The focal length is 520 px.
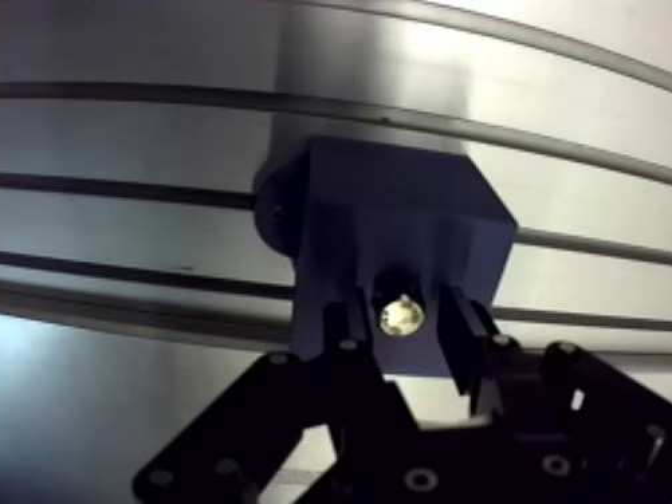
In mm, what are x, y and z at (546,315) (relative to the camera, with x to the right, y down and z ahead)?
(126, 38, 288)

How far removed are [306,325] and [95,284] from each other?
0.474 ft

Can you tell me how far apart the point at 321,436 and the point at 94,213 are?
7.53 inches

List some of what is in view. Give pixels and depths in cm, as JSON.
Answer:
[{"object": "bolt", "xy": [401, 315], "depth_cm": 17.5}, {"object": "dark blue block", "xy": [404, 221], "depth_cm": 17.0}]

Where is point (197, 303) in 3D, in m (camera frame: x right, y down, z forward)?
(-0.075, 0.028, 0.273)

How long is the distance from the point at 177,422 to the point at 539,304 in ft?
0.76

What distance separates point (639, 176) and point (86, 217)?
29.2cm

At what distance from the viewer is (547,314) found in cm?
28.8

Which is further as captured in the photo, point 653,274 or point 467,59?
point 653,274

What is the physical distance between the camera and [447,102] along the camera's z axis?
22.0cm

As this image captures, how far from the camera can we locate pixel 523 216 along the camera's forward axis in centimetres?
25.0

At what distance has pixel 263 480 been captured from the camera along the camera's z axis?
112 mm

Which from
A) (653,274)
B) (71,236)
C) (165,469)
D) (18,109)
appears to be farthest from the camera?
(653,274)

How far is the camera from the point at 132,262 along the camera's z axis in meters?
0.26

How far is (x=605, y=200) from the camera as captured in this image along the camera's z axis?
0.25m

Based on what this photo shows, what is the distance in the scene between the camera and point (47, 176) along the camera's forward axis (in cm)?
23.4

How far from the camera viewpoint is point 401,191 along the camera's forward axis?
18.2 cm

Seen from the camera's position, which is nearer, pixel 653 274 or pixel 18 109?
pixel 18 109
